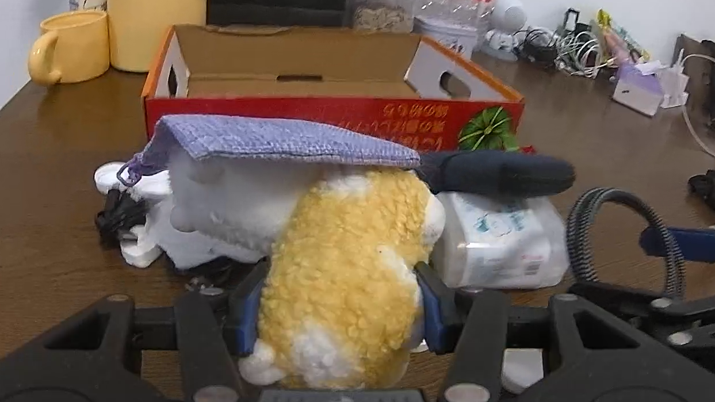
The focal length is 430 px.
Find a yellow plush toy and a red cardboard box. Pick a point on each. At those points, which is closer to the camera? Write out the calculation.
Yellow plush toy: at (340, 312), depth ≈ 11.3 cm
Red cardboard box: at (360, 99), depth ≈ 32.1 cm
Comparison: 11.3 < 32.1
Closer: yellow plush toy
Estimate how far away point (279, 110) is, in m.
0.307
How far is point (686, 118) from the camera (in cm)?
73.7
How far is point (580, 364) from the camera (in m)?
0.062
